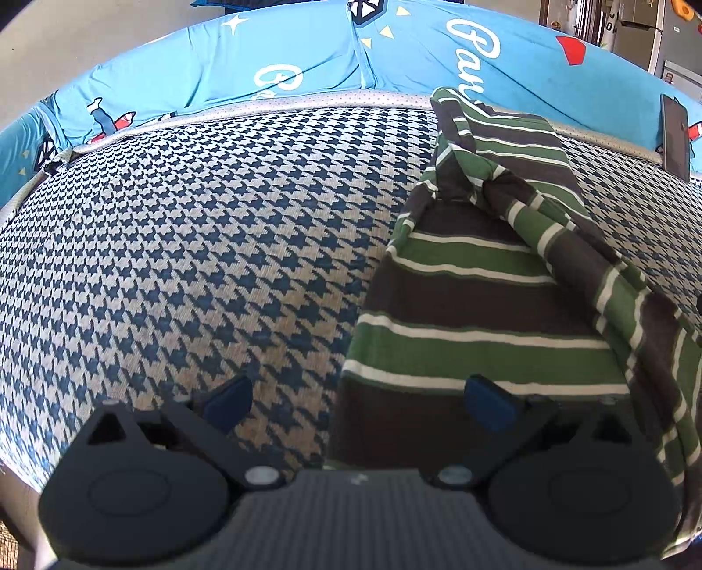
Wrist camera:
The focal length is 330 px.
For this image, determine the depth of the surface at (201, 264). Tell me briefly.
The surface at (201, 264) is at a depth of 22.9 centimeters.
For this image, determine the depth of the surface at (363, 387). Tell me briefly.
The surface at (363, 387) is at a depth of 15.7 centimeters.
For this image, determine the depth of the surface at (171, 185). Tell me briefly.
The surface at (171, 185) is at a depth of 30.6 centimeters.
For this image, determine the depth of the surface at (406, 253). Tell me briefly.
The surface at (406, 253) is at a depth of 21.8 centimeters.
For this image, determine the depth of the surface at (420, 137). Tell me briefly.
The surface at (420, 137) is at a depth of 33.5 centimeters.
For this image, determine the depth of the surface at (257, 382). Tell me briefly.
The surface at (257, 382) is at a depth of 16.8 centimeters.
